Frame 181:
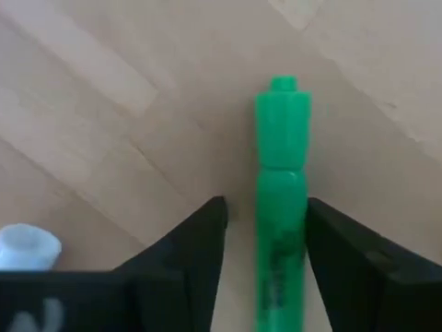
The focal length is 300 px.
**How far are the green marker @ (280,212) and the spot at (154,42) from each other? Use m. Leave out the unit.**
0.066

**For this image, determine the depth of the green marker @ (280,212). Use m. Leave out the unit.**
0.093

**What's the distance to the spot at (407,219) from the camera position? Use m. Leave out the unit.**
0.105

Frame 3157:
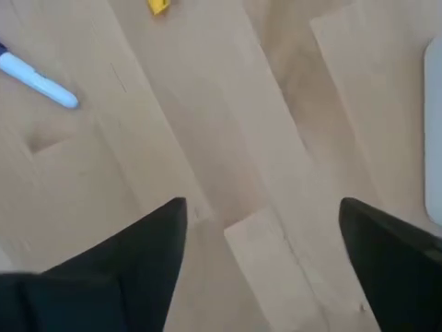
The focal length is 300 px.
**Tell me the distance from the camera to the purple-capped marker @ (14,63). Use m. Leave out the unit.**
0.201

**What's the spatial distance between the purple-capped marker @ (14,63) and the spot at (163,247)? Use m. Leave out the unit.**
0.190

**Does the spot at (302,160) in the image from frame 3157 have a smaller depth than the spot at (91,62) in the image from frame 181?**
Nope

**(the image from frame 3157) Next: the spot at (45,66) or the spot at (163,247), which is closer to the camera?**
spot at (163,247)

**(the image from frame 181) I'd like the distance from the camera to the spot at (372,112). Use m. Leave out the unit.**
0.100

